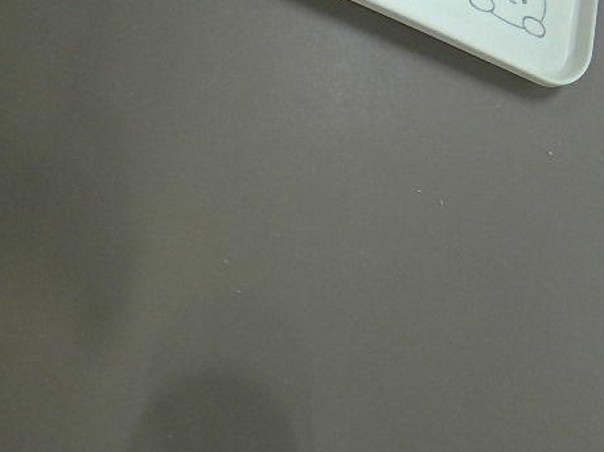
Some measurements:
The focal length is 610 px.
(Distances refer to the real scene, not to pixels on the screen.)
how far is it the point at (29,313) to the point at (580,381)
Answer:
12.1 in
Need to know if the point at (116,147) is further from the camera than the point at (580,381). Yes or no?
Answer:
no
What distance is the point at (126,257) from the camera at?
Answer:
11.0 in
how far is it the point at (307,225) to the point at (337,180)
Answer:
1.2 in
